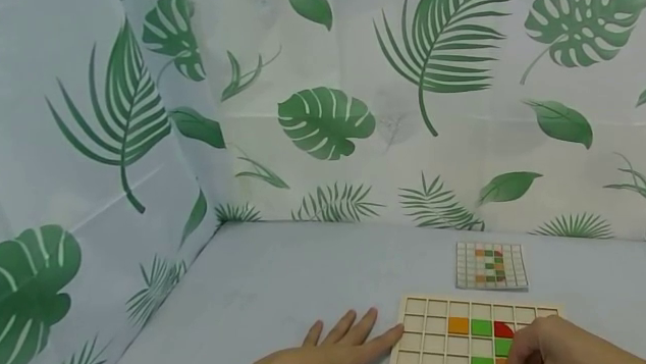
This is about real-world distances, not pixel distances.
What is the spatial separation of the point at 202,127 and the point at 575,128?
1.715 ft

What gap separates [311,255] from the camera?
822 mm

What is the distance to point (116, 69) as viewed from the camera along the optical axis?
499 millimetres

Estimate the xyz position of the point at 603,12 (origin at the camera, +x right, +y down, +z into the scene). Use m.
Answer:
(0.336, -0.224, 0.524)

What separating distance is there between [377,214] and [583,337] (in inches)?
16.75

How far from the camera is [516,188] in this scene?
0.743m

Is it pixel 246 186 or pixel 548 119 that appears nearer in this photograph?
pixel 548 119

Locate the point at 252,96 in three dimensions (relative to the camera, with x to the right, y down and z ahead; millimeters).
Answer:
(-101, -139, 737)

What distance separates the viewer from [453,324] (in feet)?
2.149

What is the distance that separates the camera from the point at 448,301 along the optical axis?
2.269 ft

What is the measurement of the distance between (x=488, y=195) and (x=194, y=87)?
472mm

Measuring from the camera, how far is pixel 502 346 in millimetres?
617

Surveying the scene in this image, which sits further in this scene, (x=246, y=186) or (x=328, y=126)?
(x=246, y=186)

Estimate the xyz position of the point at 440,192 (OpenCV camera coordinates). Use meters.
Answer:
(0.193, 0.021, 0.806)

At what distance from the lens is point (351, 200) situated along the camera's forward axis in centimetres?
84.9

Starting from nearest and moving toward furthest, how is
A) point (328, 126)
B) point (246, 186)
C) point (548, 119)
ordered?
1. point (548, 119)
2. point (328, 126)
3. point (246, 186)

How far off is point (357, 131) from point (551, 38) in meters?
0.315

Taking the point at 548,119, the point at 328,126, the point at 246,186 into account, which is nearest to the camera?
the point at 548,119

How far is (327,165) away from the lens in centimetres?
81.0

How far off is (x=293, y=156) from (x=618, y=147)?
492 millimetres

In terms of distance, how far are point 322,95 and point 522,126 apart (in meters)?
0.294

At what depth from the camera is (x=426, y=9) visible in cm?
60.0
